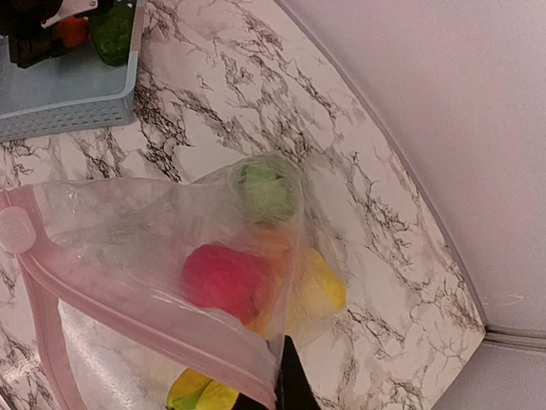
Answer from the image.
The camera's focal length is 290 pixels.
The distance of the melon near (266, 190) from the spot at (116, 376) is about 30.5 centimeters.
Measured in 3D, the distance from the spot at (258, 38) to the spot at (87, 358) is 52.2 centimeters.
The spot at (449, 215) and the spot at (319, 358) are 32.8 centimeters apart.
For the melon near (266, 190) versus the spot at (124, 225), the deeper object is the melon near (266, 190).
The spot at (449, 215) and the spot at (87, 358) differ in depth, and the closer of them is the spot at (87, 358).
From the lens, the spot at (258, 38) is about 42.9 centimeters away.
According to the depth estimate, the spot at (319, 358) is 35.5 centimeters from the camera.
